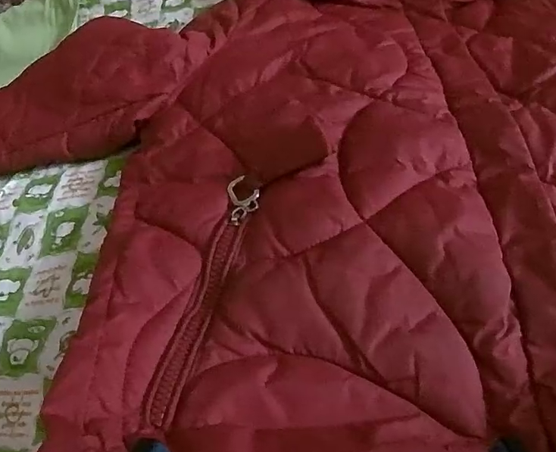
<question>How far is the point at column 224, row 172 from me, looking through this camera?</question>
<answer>Approximately 11.9 in</answer>
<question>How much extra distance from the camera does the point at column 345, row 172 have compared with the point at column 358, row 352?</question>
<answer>Approximately 2.6 in</answer>
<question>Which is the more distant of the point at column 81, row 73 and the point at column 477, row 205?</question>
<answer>The point at column 81, row 73</answer>
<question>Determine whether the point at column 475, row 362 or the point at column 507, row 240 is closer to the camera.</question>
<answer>The point at column 475, row 362</answer>
